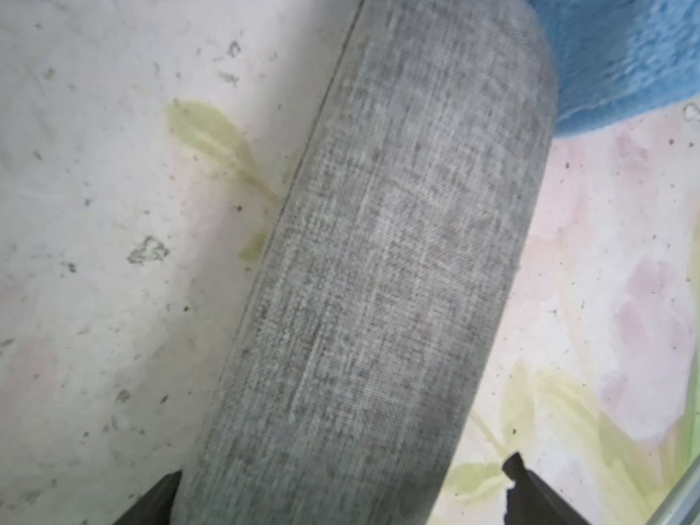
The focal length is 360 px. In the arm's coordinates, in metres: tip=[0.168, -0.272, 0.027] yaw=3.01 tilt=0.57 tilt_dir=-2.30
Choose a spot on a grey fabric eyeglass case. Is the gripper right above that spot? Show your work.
Grey fabric eyeglass case: at (307, 495)
Spot straight below the gripper: (349, 495)
Error right in the image: about -0.015 m
Error up in the image: about 0.011 m
Image right, in the arm's axes = (cos(yaw), sin(yaw)) = (cos(3.01), sin(3.01)) = (-0.991, 0.131)
Image up, in the arm's axes = (-sin(yaw), cos(yaw)) = (-0.131, -0.991)
Move = error right * image right + error up * image up = -0.015 * (-0.991, 0.131) + 0.011 * (-0.131, -0.991) = (0.013, -0.013) m
Goal = tip + move = (0.168, -0.272) + (0.013, -0.013) = (0.181, -0.285) m
Distance to move = sqrt(0.013^2 + (-0.013)^2) = 0.018 m
Lined up (within 0.02 m)? 0.018 < 0.02, so yes
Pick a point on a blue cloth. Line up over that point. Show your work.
Blue cloth: at (650, 39)
Spot straight below the gripper: (349, 495)
Error right in the image: about 0.070 m
Error up in the image: about 0.109 m
Image right, in the arm's axes = (cos(yaw), sin(yaw)) = (cos(3.01), sin(3.01)) = (-0.991, 0.131)
Image up, in the arm's axes = (-sin(yaw), cos(yaw)) = (-0.131, -0.991)
Move = error right * image right + error up * image up = 0.070 * (-0.991, 0.131) + 0.109 * (-0.131, -0.991) = (-0.084, -0.099) m
Goal = tip + move = (0.168, -0.272) + (-0.084, -0.099) = (0.084, -0.371) m
Distance to move = sqrt((-0.084)^2 + (-0.099)^2) = 0.130 m
Lined up before the move (within 0.02 m)? 0.130 >= 0.02, so no
